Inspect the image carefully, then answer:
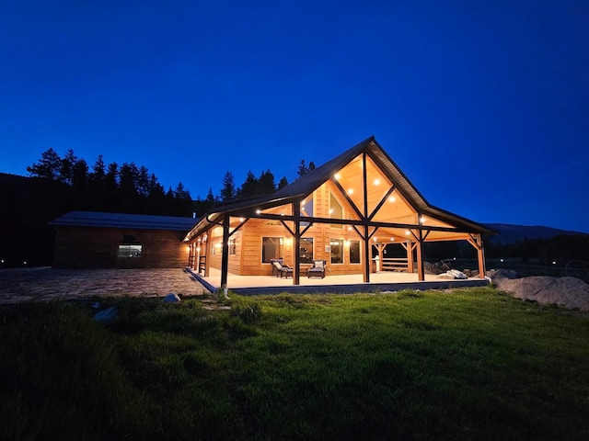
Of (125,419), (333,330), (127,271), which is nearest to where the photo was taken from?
(125,419)

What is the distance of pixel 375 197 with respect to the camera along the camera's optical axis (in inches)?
540

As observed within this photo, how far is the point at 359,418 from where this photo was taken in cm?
238

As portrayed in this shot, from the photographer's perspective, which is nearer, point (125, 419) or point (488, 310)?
point (125, 419)

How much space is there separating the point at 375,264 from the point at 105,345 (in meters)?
20.5

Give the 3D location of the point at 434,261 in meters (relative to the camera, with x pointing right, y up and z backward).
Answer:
(15.23, -4.45, -30.17)

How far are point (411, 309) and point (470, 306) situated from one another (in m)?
2.05

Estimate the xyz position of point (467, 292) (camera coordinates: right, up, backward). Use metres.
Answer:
(6.51, -2.71, -10.43)

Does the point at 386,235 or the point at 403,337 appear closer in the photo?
the point at 403,337

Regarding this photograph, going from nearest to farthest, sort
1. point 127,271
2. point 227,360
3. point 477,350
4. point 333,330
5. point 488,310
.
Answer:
point 227,360
point 477,350
point 333,330
point 488,310
point 127,271

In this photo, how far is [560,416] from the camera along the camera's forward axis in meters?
2.61

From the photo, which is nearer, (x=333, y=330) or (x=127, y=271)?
(x=333, y=330)

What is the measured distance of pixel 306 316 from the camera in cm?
602

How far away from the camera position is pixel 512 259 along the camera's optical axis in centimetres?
4409

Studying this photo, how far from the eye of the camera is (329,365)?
3.50 meters

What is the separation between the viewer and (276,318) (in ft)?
18.7

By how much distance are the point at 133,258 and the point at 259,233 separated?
1250 cm

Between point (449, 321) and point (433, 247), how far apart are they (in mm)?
43216

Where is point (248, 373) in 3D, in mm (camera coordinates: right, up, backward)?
(-529, -1780, -3229)

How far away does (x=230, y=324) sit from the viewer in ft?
16.4

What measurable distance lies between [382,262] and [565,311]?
13350mm

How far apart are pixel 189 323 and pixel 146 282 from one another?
8.18 meters

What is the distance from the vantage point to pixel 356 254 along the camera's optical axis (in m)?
16.8
